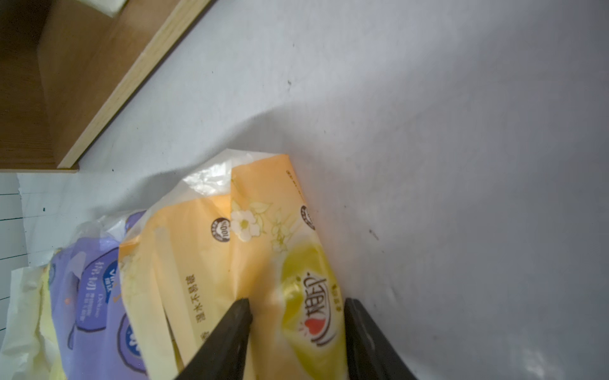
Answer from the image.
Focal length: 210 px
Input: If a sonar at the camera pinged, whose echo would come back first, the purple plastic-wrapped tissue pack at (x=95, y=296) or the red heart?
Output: the red heart
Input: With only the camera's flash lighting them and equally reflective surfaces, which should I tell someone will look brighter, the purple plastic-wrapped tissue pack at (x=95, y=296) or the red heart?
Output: the red heart
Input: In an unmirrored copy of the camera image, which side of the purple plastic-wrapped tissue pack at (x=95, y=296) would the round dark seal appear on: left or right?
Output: right
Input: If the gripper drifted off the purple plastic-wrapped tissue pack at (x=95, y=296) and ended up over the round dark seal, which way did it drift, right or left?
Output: right
